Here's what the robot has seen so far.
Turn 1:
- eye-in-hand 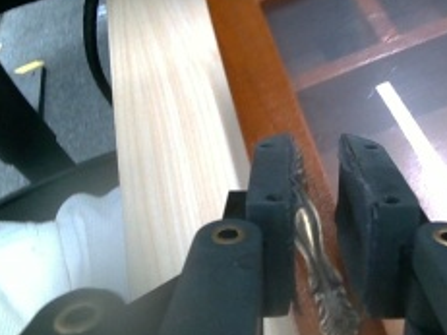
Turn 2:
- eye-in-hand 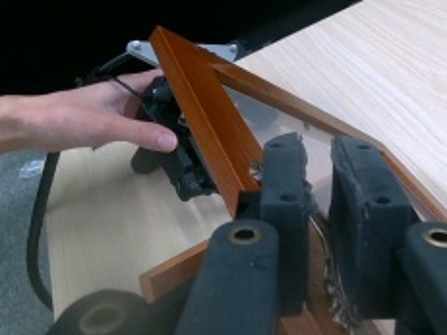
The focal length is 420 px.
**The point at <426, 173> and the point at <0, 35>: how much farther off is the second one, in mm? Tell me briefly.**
It's 520 millimetres deeper.

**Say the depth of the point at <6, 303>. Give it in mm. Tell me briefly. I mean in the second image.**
1304 millimetres, roughly.

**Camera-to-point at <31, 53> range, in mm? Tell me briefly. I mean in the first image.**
Roughly 1606 millimetres from the viewpoint.

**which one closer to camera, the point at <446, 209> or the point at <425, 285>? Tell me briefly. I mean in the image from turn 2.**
Looks like the point at <425, 285>.

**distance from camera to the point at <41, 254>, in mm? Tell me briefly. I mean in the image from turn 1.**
Close to 323 millimetres.

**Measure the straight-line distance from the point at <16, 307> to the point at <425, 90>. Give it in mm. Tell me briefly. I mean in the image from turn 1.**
Close to 273 millimetres.

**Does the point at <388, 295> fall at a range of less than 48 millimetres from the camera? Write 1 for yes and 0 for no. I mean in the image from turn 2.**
0

